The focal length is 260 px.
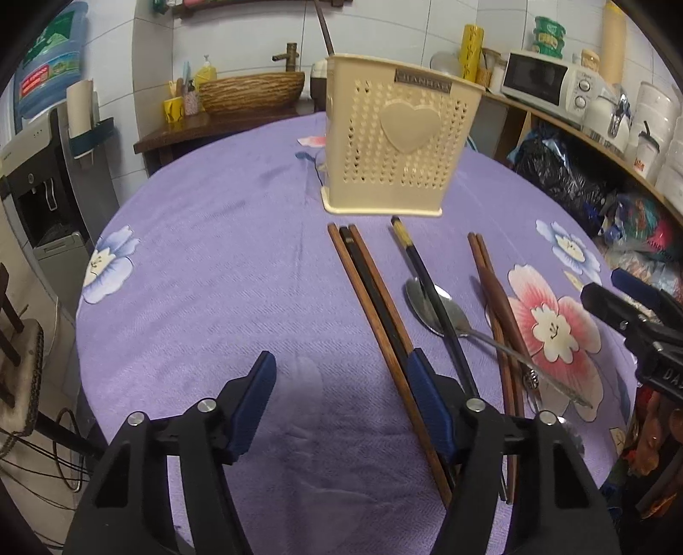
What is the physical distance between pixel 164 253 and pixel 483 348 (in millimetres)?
268

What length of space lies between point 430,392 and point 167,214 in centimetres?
29.2

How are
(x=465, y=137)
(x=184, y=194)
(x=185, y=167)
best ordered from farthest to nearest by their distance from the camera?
(x=185, y=167) → (x=184, y=194) → (x=465, y=137)

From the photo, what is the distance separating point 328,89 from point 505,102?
0.954 m

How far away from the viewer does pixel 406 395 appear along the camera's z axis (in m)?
0.132

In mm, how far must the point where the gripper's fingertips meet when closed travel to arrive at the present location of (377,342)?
35

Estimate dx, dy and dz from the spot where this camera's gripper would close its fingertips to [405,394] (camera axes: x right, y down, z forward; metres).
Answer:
(0.035, 0.024, 0.002)

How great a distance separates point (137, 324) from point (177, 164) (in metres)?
0.322

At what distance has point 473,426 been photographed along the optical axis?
6.5cm

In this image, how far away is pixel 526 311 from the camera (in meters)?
0.188

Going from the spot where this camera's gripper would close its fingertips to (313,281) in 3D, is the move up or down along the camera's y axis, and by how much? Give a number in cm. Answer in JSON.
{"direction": "up", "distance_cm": 3.9}

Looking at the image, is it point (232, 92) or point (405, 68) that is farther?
point (232, 92)

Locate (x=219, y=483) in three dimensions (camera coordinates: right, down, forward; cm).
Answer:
(-3.0, 4.7, 4.4)

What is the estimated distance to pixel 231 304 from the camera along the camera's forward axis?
166 millimetres

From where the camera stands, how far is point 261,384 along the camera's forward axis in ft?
0.320

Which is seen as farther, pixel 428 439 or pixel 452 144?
pixel 452 144

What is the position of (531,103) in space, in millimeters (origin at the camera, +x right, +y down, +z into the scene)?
(718, -696, 610)

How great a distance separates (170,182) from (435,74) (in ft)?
1.143

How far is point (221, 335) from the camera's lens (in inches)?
5.86

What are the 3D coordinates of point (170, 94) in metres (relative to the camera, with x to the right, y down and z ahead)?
(-0.733, -0.817, 0.698)

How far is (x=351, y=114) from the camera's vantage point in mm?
178

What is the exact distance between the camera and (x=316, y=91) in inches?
24.83

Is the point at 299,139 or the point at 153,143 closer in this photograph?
the point at 299,139

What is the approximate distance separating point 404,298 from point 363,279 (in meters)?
0.032

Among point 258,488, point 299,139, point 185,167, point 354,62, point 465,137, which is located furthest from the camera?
point 299,139

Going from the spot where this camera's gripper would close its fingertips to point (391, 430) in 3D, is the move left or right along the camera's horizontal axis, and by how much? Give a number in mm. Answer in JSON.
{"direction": "right", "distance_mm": 26}

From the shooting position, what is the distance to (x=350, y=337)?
0.159m
